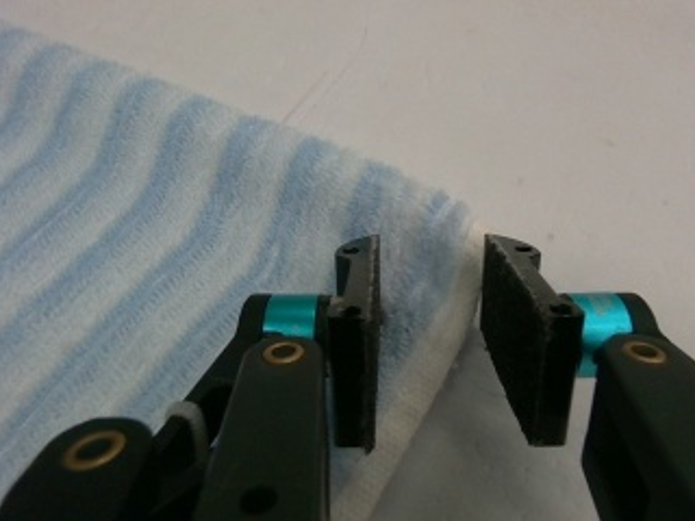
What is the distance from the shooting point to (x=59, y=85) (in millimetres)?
153

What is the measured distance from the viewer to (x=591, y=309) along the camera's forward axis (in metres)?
0.073

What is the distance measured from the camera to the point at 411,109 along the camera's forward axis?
14.5cm

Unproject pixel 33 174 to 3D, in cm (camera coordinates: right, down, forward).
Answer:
(-9.2, -2.5, 14.5)

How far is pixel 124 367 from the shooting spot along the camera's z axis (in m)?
0.096

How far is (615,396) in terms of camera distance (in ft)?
0.194

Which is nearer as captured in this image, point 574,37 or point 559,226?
point 559,226

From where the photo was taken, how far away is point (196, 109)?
0.135m

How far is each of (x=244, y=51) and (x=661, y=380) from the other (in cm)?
16.0

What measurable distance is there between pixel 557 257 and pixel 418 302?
4.5 cm

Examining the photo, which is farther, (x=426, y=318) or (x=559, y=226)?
(x=559, y=226)

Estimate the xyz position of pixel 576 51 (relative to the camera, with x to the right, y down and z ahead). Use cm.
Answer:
(7.7, -7.0, 15.2)

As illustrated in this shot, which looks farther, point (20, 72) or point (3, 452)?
point (20, 72)

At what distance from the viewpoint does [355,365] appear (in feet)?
0.233

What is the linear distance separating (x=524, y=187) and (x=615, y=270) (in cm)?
3.2

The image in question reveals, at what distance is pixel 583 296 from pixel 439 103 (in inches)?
3.52

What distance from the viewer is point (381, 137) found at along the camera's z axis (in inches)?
5.53
